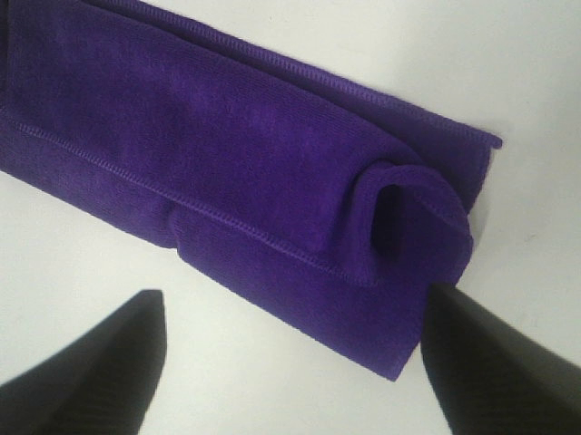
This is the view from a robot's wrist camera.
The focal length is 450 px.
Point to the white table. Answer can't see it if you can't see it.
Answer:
508,73
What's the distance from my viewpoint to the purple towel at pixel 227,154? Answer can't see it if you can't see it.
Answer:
25.4cm
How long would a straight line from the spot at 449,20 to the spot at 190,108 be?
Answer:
14.5cm
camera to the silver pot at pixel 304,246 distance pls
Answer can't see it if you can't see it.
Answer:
can't see it
